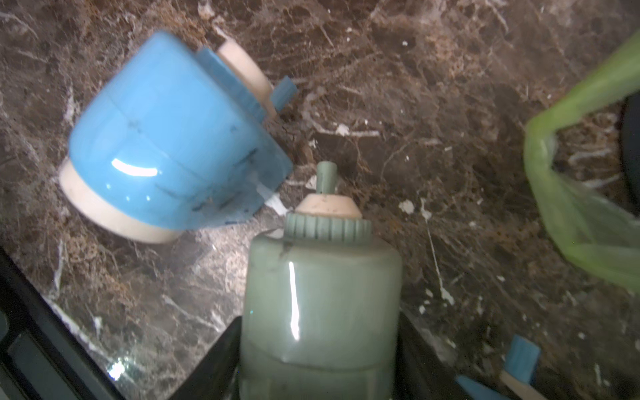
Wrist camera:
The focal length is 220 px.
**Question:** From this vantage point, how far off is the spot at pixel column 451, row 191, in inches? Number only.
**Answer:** 5.7

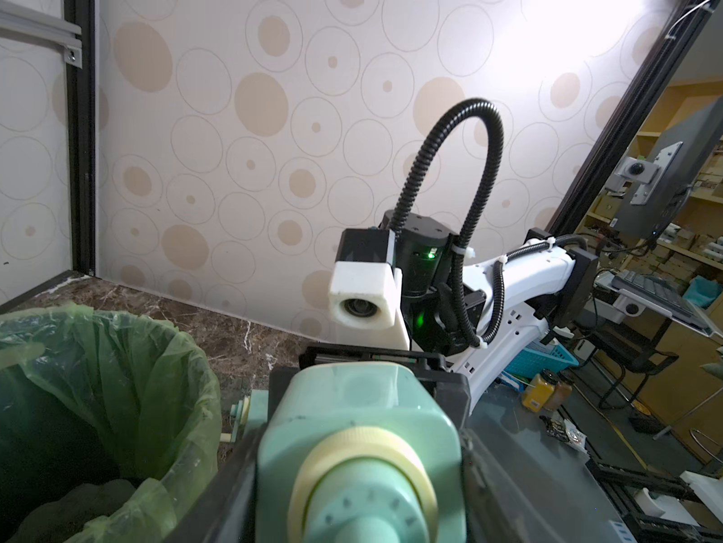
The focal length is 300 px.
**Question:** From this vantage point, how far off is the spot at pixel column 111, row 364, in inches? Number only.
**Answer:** 11.4

